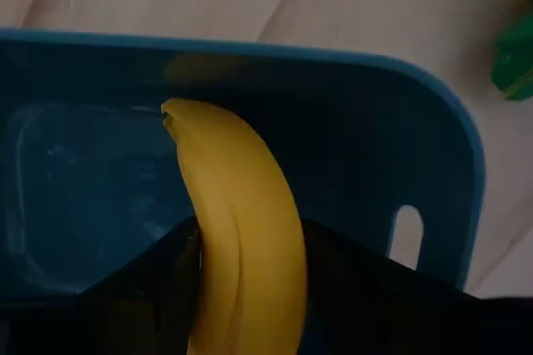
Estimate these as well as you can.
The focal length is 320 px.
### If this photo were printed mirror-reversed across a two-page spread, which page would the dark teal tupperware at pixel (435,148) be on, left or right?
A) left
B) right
A

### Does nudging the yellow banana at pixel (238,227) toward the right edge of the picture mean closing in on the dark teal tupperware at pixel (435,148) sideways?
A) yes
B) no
A

